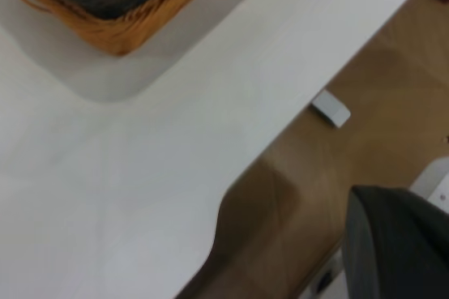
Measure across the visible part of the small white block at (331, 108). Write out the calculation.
True size ≈ 7.2 cm
Edge pixels: (324, 117), (339, 100)
Size in the image = √((339 - 324)² + (117 - 100)²) = 23 px
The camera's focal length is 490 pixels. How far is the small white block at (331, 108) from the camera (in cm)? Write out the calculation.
Depth = focal length × true size / size in the image = 490 × 7.2 / 23 = 153.4 cm
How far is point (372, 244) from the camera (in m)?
0.097
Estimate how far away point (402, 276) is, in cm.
7.8
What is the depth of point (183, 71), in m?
0.489
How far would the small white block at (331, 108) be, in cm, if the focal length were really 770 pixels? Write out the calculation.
Depth = focal length × true size / size in the image = 770 × 7.2 / 23 = 241.0 cm
